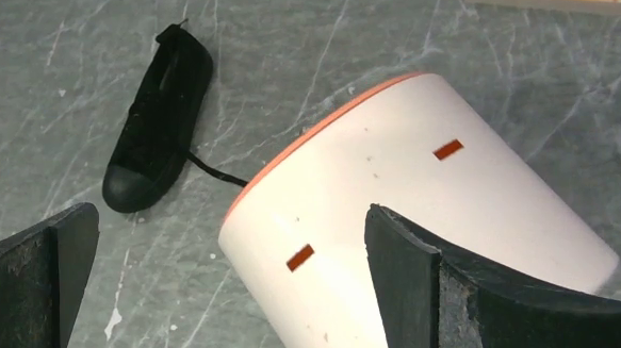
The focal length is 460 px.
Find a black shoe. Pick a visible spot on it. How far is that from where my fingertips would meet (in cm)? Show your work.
Where the fingertips would meet: at (230, 216), depth ~ 14.9 cm
Black shoe: at (147, 161), depth ~ 58.2 cm
Forward = object depth - fingertip depth = 58.2 - 14.9 = 43.3 cm
Right of the fingertips ~ -12.1 cm
Down from the fingertips ~ -1.5 cm
Straight-line distance = sqrt(forward**2 + right**2 + down**2) = sqrt(43.3**2 + (-12.1)**2 + (-1.5)**2) = 45.0 cm
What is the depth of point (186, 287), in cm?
55.7
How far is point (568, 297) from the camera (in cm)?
7.2
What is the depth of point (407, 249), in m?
0.11
